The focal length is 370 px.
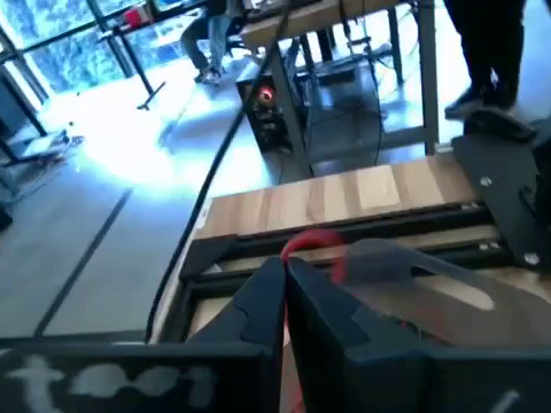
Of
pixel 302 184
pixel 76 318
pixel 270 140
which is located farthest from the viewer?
pixel 270 140

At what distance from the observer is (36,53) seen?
14.289 feet

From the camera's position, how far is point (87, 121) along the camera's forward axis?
4.394 m

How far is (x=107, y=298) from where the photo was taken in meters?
1.759

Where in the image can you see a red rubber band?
(311,243)

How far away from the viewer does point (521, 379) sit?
0.123 feet

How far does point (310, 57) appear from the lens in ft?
7.889

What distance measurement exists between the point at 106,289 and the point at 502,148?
6.057 feet

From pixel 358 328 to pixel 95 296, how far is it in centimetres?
200.6

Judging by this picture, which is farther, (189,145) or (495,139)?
(189,145)

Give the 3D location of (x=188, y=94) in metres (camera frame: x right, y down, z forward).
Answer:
(-0.943, -1.213, 3.991)

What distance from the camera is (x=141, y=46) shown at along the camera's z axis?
13.890 feet

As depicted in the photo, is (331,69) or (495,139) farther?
(331,69)

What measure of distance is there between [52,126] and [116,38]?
1337 millimetres

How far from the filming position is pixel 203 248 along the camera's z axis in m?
0.427

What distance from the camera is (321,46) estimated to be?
8.170 feet

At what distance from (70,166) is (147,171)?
116.4 centimetres

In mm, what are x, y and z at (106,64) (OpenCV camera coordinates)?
(-2084, -1744, 4450)
